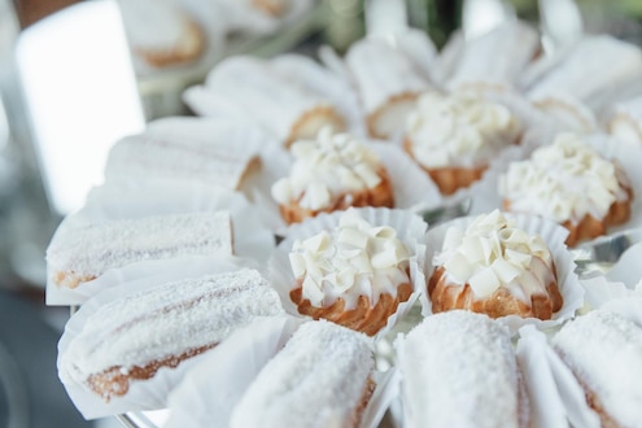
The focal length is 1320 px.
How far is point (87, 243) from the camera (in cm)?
47.8
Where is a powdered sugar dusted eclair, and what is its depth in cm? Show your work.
Pixel: (164, 328)
Edges: (62, 367), (267, 284)
Span in pixels = sqrt((267 - 62)**2 + (367 - 284)**2) = 221 px
Actual span ~ 7.3 cm
Depth = focal length * actual span / span in pixels = 1320 * 7.3 / 221 = 43.6 cm
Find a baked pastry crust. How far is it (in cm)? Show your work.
Pixel: (493, 302)
Edges: (428, 292), (560, 308)
Span in pixels = sqrt((560 - 428)**2 + (308 - 292)**2) = 133 px
Actual span ~ 4.6 cm
Depth = focal length * actual span / span in pixels = 1320 * 4.6 / 133 = 45.7 cm
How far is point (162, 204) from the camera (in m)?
0.51
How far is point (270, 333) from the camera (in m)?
0.43
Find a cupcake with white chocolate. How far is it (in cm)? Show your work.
Pixel: (568, 188)
Edges: (502, 174), (630, 202)
Span in pixels = sqrt((630 - 502)**2 + (202 - 174)**2) = 131 px
Actual span ~ 5.1 cm
Depth = focal length * actual span / span in pixels = 1320 * 5.1 / 131 = 51.4 cm
